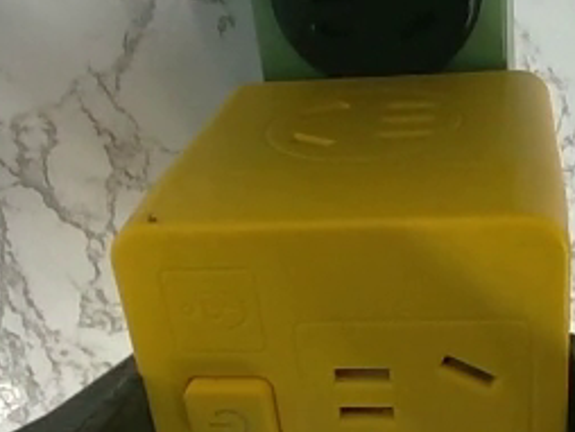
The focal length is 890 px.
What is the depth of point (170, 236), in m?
0.113
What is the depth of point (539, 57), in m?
0.225
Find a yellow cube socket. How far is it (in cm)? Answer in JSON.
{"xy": [342, 270], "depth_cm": 11.3}
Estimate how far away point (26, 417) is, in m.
0.192
